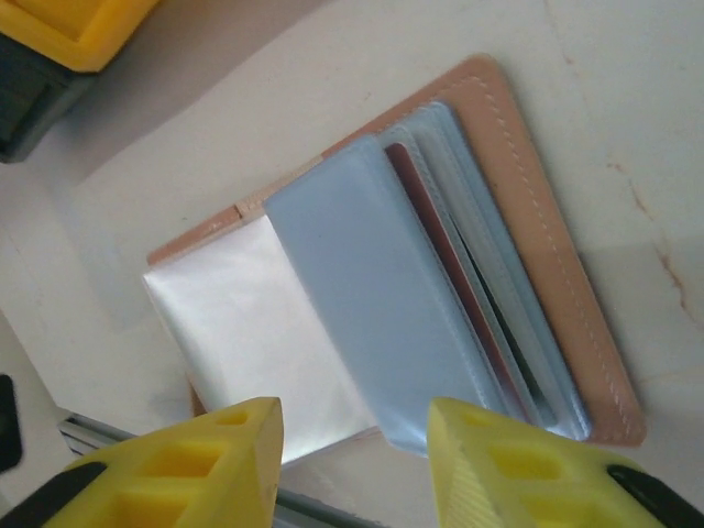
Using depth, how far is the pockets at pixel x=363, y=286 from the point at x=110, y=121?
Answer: 0.169 metres
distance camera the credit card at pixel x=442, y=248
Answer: 0.106 metres
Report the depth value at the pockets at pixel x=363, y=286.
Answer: 0.116 metres
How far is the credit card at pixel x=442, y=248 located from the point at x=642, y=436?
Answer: 0.071 metres
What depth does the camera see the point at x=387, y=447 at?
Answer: 0.180 metres
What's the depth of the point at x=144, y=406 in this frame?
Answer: 0.348 metres
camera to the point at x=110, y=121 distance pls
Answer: 0.208 metres
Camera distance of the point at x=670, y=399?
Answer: 0.105 metres
